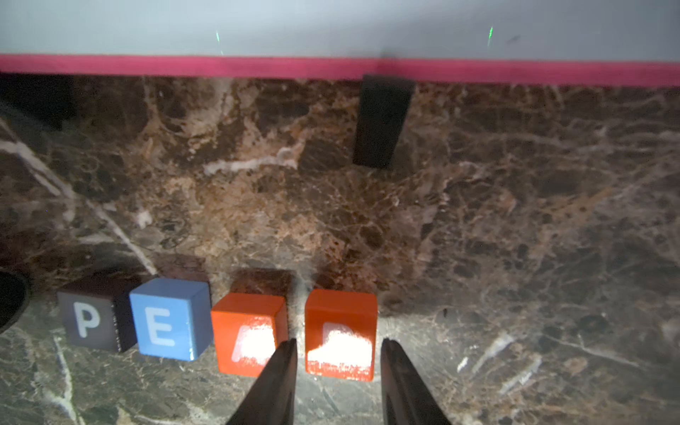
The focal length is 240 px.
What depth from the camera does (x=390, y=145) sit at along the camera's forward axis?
2.87 inches

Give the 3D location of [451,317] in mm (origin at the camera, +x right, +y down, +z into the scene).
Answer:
(51, 41, 105)

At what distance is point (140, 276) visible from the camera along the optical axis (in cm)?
12.4

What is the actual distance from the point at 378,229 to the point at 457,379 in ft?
0.253

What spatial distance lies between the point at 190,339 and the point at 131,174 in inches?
2.99

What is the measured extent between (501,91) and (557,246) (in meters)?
0.060

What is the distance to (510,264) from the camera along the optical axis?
0.318 ft

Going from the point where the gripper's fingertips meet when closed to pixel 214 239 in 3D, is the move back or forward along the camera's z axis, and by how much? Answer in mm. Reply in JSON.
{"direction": "forward", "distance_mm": 18}

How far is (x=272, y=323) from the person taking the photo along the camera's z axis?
0.102 m

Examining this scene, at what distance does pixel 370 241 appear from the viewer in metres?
0.103

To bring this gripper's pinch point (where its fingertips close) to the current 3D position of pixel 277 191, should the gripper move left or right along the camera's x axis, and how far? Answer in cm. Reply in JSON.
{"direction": "left", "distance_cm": 2.6}

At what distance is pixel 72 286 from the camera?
0.116m

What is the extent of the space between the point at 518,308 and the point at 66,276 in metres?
0.227

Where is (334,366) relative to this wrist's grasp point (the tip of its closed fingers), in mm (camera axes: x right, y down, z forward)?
(-1, 5, 2)

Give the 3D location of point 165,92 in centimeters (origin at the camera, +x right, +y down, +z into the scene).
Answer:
(-7.2, -4.9, 10.0)

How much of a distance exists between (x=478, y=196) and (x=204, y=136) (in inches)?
4.54

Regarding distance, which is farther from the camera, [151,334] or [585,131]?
[151,334]

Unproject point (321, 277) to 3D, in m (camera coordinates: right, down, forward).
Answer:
(-0.007, 0.025, 0.109)

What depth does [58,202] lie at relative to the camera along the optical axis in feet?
0.393

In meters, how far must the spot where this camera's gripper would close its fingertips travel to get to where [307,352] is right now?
0.013

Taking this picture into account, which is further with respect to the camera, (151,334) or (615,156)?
(151,334)

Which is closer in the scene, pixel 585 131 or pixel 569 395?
pixel 585 131

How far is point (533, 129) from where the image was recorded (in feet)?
0.281

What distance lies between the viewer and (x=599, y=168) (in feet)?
0.281

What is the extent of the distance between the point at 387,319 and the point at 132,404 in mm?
163
